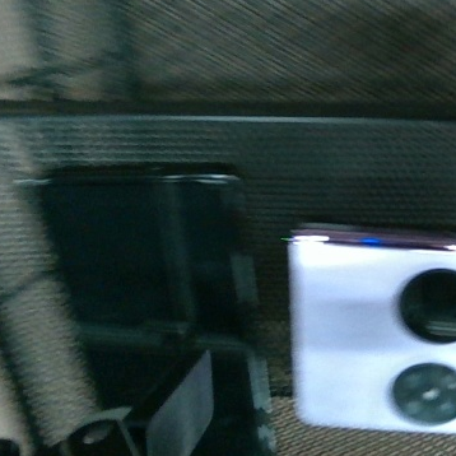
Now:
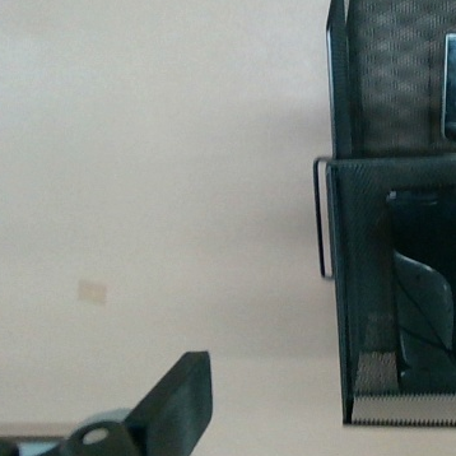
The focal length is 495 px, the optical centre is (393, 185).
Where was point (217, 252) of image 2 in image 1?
out of view
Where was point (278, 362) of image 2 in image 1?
hidden
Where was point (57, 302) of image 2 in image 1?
out of view
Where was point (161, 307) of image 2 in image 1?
out of view
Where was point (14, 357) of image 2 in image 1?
out of view
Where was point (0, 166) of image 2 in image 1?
out of view
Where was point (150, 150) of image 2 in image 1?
out of view
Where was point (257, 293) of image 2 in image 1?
hidden
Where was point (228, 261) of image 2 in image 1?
out of view
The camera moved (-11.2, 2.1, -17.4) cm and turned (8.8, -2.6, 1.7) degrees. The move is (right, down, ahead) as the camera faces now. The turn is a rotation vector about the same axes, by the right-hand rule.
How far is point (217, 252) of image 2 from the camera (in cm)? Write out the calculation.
Match in image 1: out of view, so can't triangulate
Depth by eye ~ 49.8 cm
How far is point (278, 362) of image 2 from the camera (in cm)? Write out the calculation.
Match in image 1: hidden, so can't triangulate
Depth by eye ~ 52.4 cm
